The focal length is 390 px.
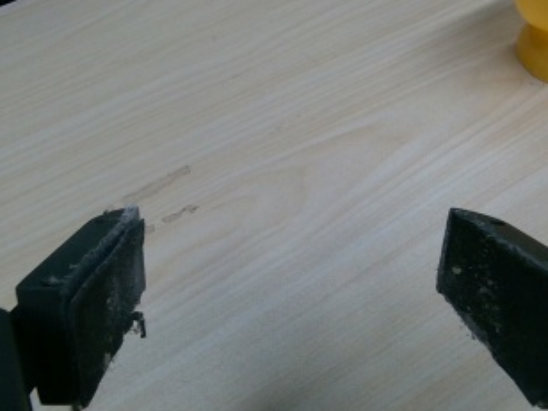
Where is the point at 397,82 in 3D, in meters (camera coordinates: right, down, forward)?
(0.072, -0.072, 0.227)

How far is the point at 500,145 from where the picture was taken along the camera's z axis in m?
0.193

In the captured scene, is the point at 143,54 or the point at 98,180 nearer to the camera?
the point at 98,180

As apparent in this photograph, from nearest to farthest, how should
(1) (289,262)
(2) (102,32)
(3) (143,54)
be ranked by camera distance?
(1) (289,262) → (3) (143,54) → (2) (102,32)

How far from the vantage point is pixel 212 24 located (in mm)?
289

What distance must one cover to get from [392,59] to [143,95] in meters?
0.160

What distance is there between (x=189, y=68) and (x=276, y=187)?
123 mm

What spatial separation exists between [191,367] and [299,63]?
7.50 inches

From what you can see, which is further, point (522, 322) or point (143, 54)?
point (143, 54)

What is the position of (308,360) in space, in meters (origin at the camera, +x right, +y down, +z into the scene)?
(0.013, 0.058, 0.146)

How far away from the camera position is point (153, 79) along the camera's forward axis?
0.848 ft

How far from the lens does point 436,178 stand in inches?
7.31

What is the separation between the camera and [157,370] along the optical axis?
0.488ft

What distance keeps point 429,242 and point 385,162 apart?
47 mm

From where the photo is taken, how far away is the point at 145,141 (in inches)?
8.80

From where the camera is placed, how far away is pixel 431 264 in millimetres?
162

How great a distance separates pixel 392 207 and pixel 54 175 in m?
0.187

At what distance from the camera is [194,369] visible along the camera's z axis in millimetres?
148

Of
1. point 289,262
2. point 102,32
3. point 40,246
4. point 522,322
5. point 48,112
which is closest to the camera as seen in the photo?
point 522,322

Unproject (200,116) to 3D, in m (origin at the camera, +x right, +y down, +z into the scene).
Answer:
(-0.045, -0.054, 0.231)

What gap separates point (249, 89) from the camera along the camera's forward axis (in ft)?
0.784

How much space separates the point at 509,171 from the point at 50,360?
195 mm

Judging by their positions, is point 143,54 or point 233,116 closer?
point 233,116
